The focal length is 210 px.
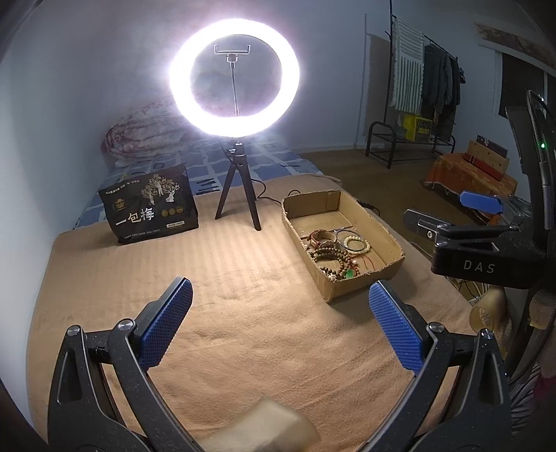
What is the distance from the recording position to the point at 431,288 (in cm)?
34.7

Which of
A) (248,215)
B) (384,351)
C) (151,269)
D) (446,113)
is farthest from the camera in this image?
(446,113)

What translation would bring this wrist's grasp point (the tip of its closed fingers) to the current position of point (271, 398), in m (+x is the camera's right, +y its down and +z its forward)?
(-0.009, 0.204, 0.080)

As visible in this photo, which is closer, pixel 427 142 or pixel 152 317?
pixel 152 317

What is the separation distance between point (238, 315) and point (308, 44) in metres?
2.015

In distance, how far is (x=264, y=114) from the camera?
16.24 inches

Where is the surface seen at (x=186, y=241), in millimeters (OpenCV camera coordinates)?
(-216, 52, 471)

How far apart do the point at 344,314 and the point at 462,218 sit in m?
1.441

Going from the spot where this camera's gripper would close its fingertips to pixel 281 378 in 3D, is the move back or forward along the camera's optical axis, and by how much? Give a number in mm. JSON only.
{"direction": "forward", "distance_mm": 107}

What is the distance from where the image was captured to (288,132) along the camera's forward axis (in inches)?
72.30

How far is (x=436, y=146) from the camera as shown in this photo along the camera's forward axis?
95.11 inches

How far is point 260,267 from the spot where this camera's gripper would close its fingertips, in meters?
0.287

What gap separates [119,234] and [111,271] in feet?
0.352

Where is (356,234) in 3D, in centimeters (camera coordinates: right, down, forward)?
(17.8, 3.4, 46.8)

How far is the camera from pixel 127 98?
1049 millimetres

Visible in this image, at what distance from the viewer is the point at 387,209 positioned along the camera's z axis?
47.30 inches

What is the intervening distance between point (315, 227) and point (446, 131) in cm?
247.9

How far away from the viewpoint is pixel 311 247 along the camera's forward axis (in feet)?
1.475

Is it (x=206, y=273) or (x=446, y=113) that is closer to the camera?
(x=206, y=273)

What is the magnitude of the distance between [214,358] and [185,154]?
1.022 m

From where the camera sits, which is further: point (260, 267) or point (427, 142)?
point (427, 142)

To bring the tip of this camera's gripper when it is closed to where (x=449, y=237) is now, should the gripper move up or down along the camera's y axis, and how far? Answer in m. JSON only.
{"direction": "up", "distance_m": 0.023}

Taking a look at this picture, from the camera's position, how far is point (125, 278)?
0.362 m

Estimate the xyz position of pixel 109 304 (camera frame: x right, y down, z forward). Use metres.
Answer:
(-0.335, 0.170, 0.302)

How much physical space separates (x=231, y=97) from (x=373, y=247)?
1.446 ft

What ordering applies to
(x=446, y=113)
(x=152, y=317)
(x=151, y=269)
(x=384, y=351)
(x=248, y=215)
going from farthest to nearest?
1. (x=446, y=113)
2. (x=248, y=215)
3. (x=151, y=269)
4. (x=384, y=351)
5. (x=152, y=317)

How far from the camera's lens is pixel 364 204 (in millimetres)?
611
